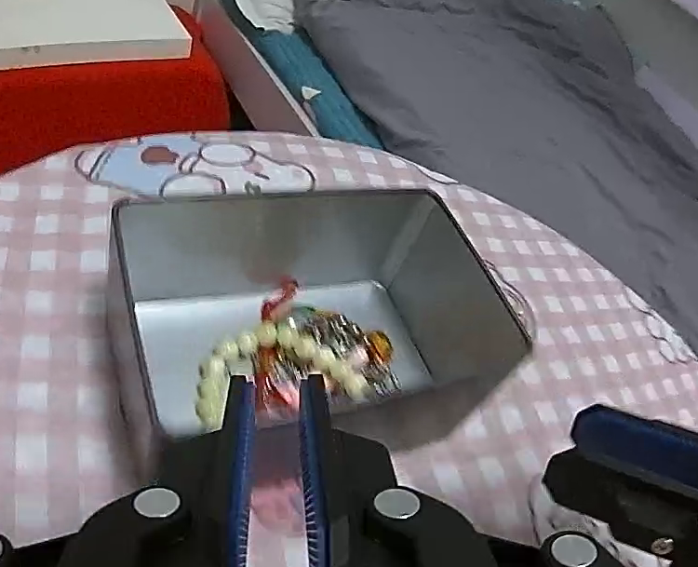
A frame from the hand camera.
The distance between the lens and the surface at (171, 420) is 212 mm.
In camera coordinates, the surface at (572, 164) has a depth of 926 mm.
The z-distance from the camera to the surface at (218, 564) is 72 mm.
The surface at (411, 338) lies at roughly 280 mm from the camera.
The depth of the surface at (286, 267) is 259 mm.
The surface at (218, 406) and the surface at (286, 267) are 75 mm apart.
